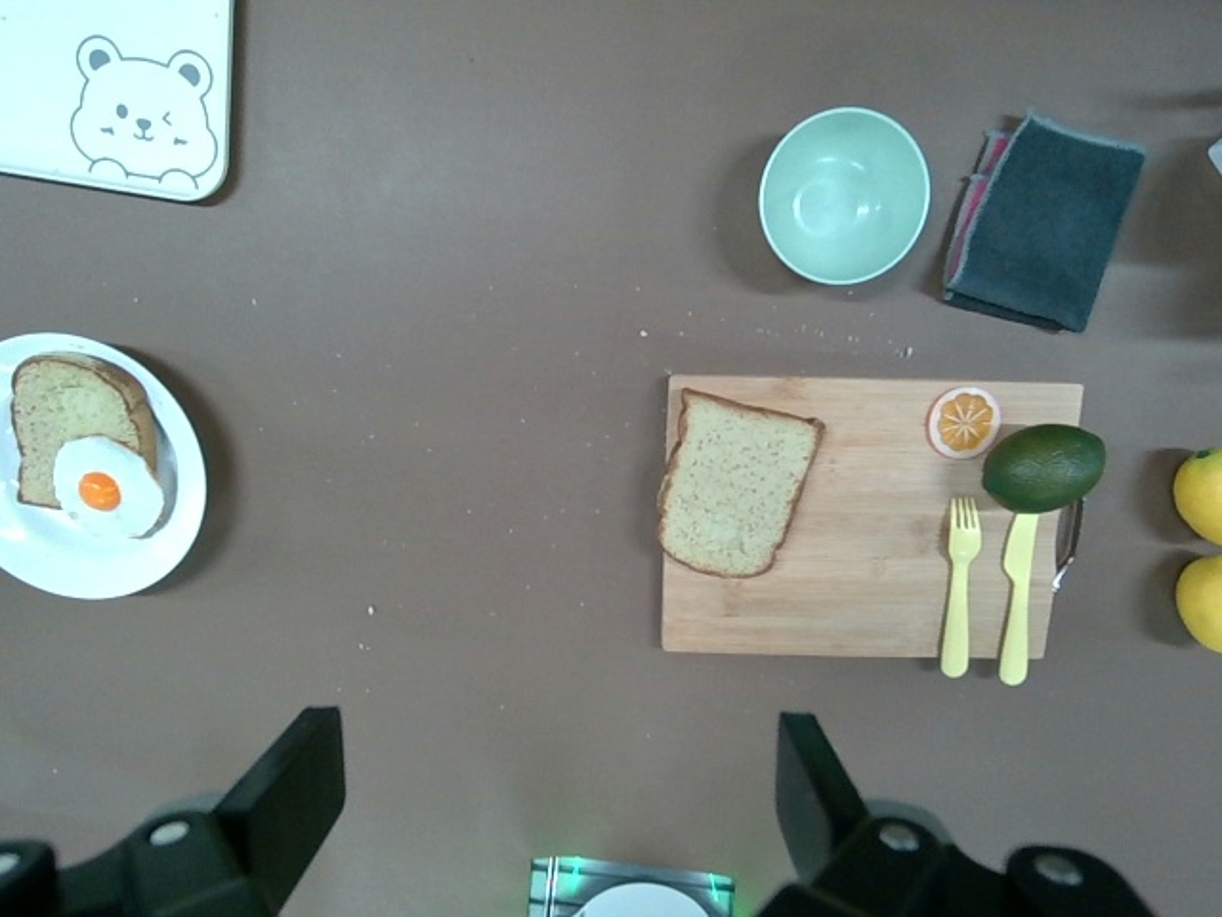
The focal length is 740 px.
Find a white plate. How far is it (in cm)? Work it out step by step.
Position in the image: (48, 553)
Edges: (103, 344), (103, 597)
Size in the image = 597 - 344 = 253 px
Real size ≈ 22.1 cm
Depth = focal length * real size / size in the image = 740 * 22.1 / 253 = 64.6 cm
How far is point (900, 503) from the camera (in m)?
0.606
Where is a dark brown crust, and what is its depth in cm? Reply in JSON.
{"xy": [684, 392], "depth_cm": 58.6}
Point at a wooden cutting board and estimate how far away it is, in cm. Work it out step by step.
Position in the image: (854, 587)
Edges: (868, 656), (875, 381)
Size in the image = sqrt((875 - 868)^2 + (656 - 381)^2) = 275 px
Real size ≈ 23.7 cm
Depth = focal length * real size / size in the image = 740 * 23.7 / 275 = 63.8 cm
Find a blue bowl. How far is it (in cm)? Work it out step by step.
Position in the image: (846, 176)
Edges: (844, 107), (844, 283)
Size in the image = 283 - 107 = 176 px
Real size ≈ 12.1 cm
Depth = focal length * real size / size in the image = 740 * 12.1 / 176 = 50.9 cm
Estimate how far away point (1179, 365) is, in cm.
58.8
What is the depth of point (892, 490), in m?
0.604
